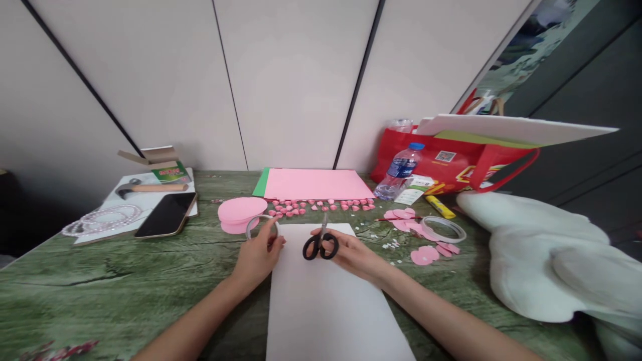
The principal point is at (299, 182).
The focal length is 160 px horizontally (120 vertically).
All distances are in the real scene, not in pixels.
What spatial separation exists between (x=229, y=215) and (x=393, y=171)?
1.459 ft

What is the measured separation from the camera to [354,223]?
40.6cm

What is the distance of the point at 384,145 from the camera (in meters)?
0.532

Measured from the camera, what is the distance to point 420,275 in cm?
29.9

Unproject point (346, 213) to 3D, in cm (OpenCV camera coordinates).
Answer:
(12.9, 11.5, 44.0)

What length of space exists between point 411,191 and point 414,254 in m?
0.221

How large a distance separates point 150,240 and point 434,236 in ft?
2.062

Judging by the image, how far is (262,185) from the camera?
1.704ft

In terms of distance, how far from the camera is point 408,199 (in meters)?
0.476

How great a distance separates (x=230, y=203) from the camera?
418mm

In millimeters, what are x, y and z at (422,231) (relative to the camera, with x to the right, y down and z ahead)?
(301, 161, 391)

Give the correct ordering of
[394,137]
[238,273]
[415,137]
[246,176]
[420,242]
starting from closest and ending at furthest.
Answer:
[238,273] → [420,242] → [415,137] → [394,137] → [246,176]

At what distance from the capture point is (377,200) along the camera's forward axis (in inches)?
19.81

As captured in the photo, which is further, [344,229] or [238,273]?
[344,229]

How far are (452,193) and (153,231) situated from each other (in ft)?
2.644

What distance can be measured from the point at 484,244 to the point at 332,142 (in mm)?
534

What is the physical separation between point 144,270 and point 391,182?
0.605 meters

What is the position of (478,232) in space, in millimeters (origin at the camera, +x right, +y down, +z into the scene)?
(456, 174, 408)

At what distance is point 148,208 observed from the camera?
1.300ft

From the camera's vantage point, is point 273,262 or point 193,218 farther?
point 193,218

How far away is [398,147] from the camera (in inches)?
19.37

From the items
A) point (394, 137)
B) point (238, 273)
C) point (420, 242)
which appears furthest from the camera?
point (394, 137)

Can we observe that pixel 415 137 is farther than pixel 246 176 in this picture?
No
